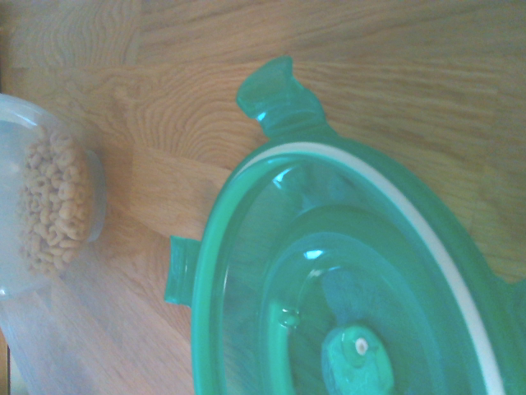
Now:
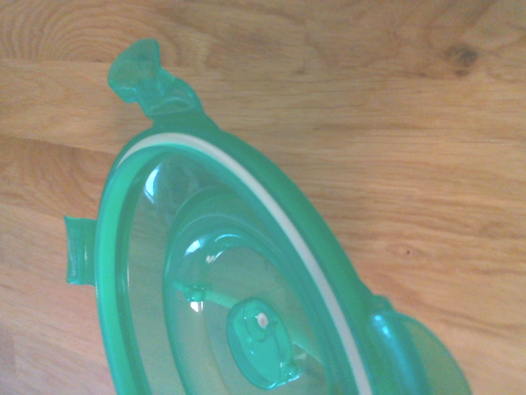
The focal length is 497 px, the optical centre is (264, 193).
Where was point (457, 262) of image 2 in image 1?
out of view
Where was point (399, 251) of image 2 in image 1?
out of view
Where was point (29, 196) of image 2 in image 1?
[149, 290]
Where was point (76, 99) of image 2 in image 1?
[201, 205]
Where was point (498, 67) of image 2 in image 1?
out of view
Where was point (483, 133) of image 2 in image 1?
out of view
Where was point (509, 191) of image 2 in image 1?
out of view
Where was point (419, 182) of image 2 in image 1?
out of view
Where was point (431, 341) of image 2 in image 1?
out of view
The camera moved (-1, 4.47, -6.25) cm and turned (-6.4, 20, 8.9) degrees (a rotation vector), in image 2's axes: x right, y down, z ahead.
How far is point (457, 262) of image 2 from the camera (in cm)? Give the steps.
In image 1: out of view, so can't triangulate
Depth by eye ≈ 20.1 cm
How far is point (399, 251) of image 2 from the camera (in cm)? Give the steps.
In image 1: out of view, so can't triangulate
Depth by eye ≈ 20.8 cm
